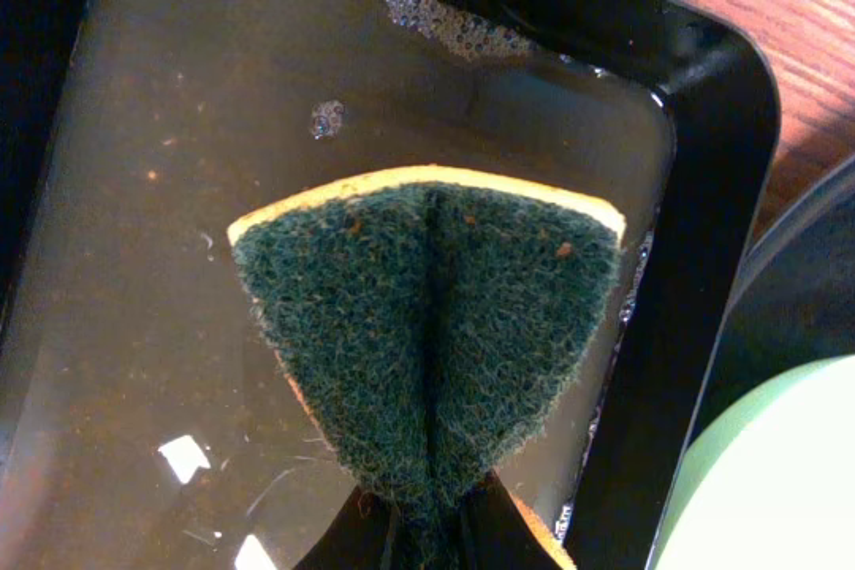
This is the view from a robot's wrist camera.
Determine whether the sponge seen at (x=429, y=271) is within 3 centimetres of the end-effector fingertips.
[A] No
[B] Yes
[A]
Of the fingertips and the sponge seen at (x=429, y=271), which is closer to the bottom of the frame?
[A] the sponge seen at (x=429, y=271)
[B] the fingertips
[B]
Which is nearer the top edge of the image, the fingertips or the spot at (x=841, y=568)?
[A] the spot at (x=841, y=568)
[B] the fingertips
[B]
